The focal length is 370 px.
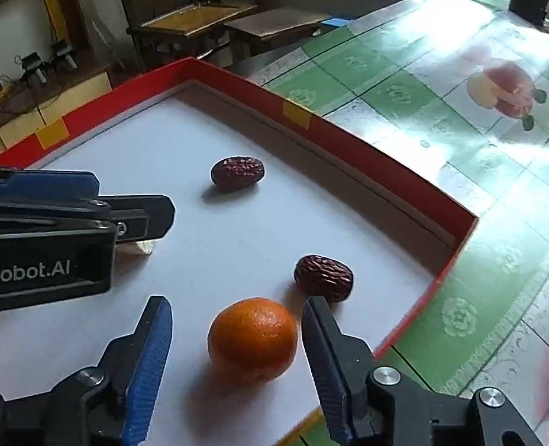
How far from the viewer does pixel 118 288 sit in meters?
0.17

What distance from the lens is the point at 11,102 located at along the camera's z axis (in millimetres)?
1324

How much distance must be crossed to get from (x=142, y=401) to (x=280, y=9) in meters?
1.62

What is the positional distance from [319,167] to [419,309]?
0.12 m

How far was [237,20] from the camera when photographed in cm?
130.3

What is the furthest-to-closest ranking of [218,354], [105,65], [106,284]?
[105,65], [218,354], [106,284]

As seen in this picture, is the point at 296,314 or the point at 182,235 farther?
the point at 182,235

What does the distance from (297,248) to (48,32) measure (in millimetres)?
1966

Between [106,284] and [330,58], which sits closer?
[106,284]

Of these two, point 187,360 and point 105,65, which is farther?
point 105,65

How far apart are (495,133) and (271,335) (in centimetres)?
26.6

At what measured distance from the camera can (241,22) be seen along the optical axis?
4.222ft

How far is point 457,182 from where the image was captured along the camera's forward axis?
0.762 feet

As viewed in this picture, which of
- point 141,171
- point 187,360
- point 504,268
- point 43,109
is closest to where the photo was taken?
point 187,360

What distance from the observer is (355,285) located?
0.580 feet

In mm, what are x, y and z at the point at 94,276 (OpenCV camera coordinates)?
(-46, 14, 86)

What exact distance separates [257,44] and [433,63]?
1031 mm

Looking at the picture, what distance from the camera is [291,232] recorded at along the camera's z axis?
19.7 cm

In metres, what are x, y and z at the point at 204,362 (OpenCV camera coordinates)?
(-0.029, 0.061, 0.150)

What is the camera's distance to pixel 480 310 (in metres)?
0.17

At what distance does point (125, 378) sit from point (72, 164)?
21.9cm

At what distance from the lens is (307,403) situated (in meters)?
0.14

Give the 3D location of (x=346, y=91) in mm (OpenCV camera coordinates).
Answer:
(64, -111, 294)
